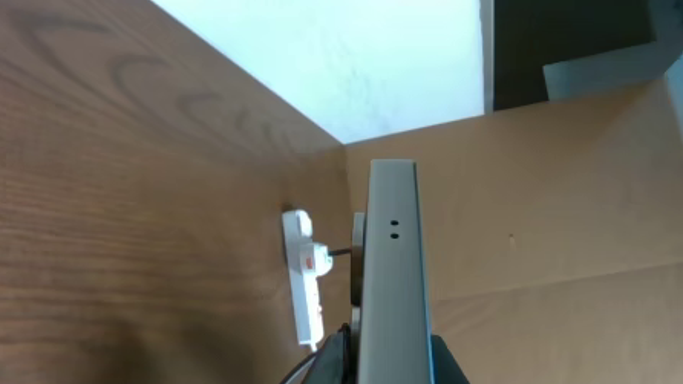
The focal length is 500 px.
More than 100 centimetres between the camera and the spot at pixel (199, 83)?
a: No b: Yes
a: No
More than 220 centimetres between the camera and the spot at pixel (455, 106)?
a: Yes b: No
b: No
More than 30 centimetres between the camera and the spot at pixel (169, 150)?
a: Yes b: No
a: Yes
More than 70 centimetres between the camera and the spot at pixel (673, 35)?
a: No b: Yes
b: Yes
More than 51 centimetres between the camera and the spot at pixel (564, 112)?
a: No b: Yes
b: Yes
